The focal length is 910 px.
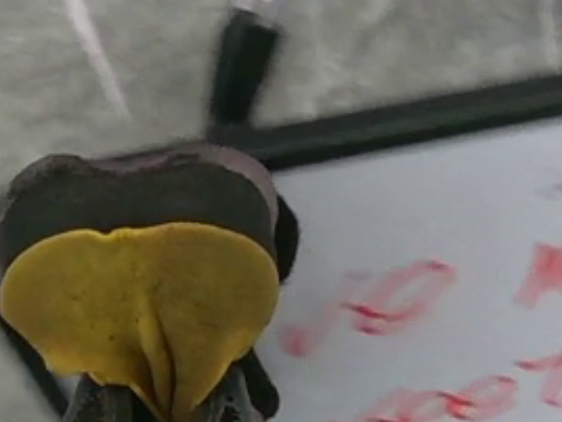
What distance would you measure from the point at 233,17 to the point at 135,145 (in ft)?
0.179

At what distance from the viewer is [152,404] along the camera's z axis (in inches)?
4.61

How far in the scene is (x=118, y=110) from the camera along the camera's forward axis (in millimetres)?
313

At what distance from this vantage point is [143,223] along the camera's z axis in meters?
0.110

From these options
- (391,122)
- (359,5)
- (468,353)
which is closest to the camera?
(391,122)

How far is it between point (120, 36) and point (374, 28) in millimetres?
100

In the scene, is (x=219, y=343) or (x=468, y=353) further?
(x=468, y=353)

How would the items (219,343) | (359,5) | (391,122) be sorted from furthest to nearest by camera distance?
(359,5), (391,122), (219,343)

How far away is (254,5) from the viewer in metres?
0.342

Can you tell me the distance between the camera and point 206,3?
0.336 metres

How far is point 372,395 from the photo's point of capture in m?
0.186

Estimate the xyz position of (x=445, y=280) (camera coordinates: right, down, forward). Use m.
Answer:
(0.030, 0.013, 0.167)

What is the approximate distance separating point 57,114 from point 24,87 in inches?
0.57

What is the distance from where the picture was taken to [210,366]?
0.118 metres

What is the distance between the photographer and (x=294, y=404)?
185 millimetres

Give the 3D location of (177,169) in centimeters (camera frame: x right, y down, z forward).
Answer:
(-1.3, -0.5, 11.4)

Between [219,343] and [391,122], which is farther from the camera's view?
[391,122]

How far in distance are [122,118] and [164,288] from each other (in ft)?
0.686

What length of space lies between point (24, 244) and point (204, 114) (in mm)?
216

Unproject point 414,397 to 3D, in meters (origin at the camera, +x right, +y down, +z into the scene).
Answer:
(0.027, 0.039, 0.189)

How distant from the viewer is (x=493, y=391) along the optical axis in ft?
0.625

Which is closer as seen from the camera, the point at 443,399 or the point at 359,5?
the point at 443,399
